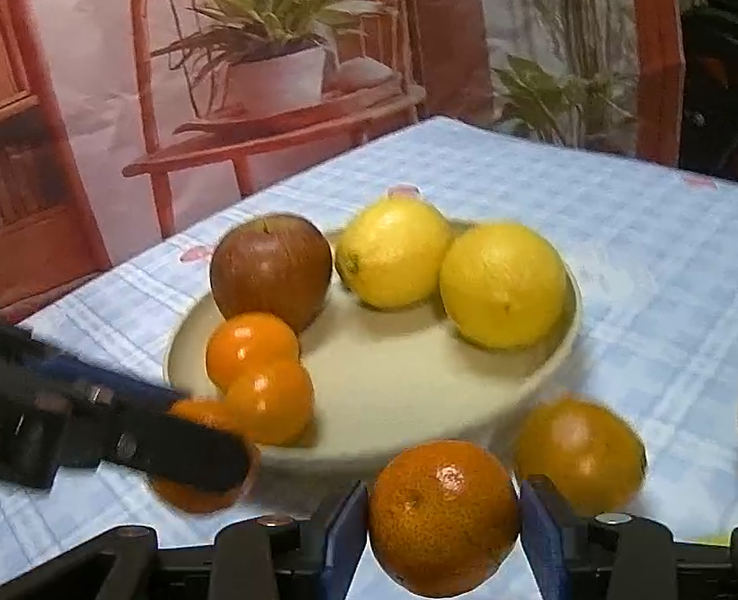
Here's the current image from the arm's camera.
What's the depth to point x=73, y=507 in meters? 0.262 metres
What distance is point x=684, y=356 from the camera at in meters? 0.275 metres
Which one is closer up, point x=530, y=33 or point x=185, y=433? point x=185, y=433
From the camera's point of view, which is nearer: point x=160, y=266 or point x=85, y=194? point x=160, y=266
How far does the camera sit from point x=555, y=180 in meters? 0.471 metres
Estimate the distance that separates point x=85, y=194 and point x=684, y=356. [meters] 0.831 metres
